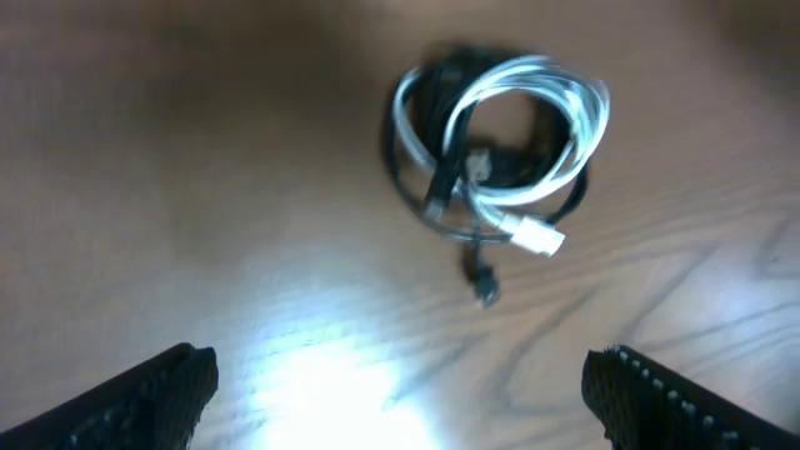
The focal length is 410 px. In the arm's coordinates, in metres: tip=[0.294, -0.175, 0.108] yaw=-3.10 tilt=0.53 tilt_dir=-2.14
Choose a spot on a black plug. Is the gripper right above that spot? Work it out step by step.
Black plug: pixel (485, 290)
Going straight down, the gripper lands at: (326, 285)
Offset right in the picture ≈ 0.084 m
Offset up in the picture ≈ -0.003 m
Picture right, in the arm's axes = (cos(yaw), sin(yaw)) = (cos(-3.10), sin(-3.10)) = (-0.999, -0.042)
Picture up, in the arm's axes = (-sin(yaw), cos(yaw)) = (0.042, -0.999)
Move = offset right × picture right + offset up × picture up = 0.084 × (-0.999, -0.042) + (-0.003) × (0.042, -0.999) = (-0.084, -0.001) m
New position = tip + move = (0.294, -0.175) + (-0.084, -0.001) = (0.210, -0.176) m
Distance to move = √((-0.084)² + (-0.001)²) = 0.084 m
Lined up (within 0.02 m)? 0.084 ≥ 0.02, so no
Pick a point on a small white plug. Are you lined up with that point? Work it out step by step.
Small white plug: pixel (539, 235)
Going straight down, the gripper lands at: (326, 285)
Offset right in the picture ≈ 0.094 m
Offset up in the picture ≈ 0.028 m
Picture right, in the arm's axes = (cos(yaw), sin(yaw)) = (cos(-3.10), sin(-3.10)) = (-0.999, -0.042)
Picture up, in the arm's axes = (-sin(yaw), cos(yaw)) = (0.042, -0.999)
Move = offset right × picture right + offset up × picture up = 0.094 × (-0.999, -0.042) + 0.028 × (0.042, -0.999) = (-0.093, -0.032) m
New position = tip + move = (0.294, -0.175) + (-0.093, -0.032) = (0.201, -0.207) m
Distance to move = √((-0.093)² + (-0.032)²) = 0.098 m
Lined up (within 0.02 m)? 0.098 ≥ 0.02, so no
